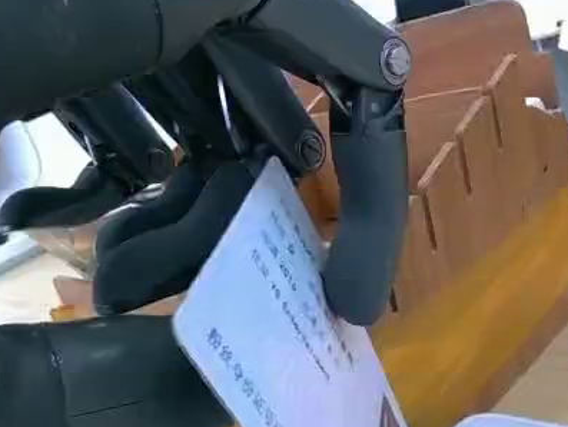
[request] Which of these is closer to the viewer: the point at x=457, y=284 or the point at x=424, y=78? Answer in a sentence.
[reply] It looks like the point at x=457, y=284 is nearer.
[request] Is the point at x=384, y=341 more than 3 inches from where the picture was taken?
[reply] yes
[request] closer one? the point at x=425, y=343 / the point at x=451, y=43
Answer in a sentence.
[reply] The nearer one is the point at x=425, y=343.
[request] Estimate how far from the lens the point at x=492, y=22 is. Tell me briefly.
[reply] Maybe 9.8 inches.
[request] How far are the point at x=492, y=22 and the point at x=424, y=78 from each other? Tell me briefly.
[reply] About 1.7 inches.
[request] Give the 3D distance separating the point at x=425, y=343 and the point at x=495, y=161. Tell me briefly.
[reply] Roughly 2.7 inches.
